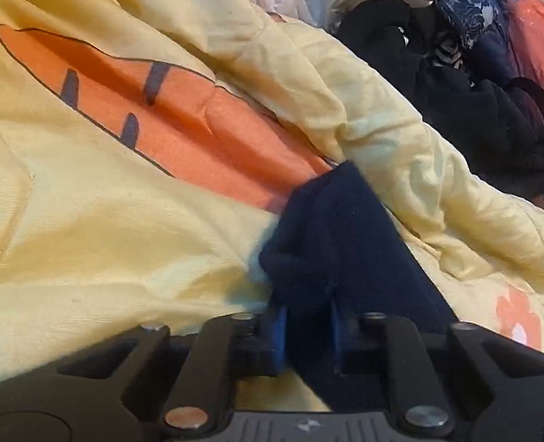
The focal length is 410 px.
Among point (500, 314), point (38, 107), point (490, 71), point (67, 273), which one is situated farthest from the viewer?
point (490, 71)

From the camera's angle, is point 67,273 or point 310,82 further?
point 310,82

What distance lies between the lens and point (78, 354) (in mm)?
83

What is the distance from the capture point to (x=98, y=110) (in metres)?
0.141

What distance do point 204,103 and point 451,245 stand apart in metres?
0.184

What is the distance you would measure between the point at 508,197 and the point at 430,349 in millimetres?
254

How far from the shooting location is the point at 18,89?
0.112m

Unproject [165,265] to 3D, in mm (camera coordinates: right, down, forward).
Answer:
(-31, 13, 114)

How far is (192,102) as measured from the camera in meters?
0.170

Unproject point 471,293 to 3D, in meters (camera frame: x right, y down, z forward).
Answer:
(0.129, 0.049, 0.242)

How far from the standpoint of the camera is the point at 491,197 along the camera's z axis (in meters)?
0.255

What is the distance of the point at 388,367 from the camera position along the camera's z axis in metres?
0.077

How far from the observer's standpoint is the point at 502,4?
21.00 inches

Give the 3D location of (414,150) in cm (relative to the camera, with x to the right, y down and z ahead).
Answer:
(8.1, -4.0, 22.0)

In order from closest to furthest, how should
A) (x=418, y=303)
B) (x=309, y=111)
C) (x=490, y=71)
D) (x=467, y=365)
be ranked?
(x=467, y=365)
(x=418, y=303)
(x=309, y=111)
(x=490, y=71)

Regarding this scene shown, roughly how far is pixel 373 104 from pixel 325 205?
3.04 inches

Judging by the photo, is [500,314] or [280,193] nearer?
[280,193]

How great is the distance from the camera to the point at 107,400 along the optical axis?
64 millimetres

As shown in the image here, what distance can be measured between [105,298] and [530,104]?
0.428 metres

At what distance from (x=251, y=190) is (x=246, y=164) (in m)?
0.014

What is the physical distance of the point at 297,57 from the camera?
19.2 centimetres

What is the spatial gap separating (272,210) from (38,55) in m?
0.116

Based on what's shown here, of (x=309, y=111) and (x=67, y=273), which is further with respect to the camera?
(x=309, y=111)
